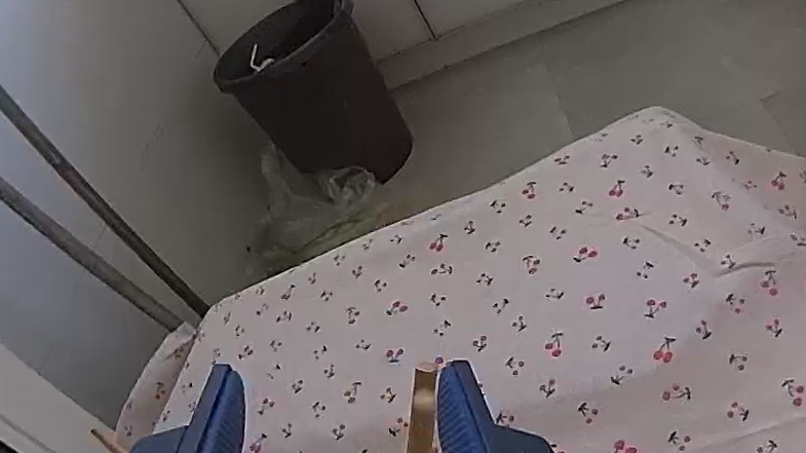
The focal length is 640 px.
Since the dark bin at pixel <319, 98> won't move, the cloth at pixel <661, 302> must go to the left in the image to meet it.
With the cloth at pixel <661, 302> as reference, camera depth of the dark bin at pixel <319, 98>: farther.
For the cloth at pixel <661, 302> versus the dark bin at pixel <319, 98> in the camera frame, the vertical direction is down.
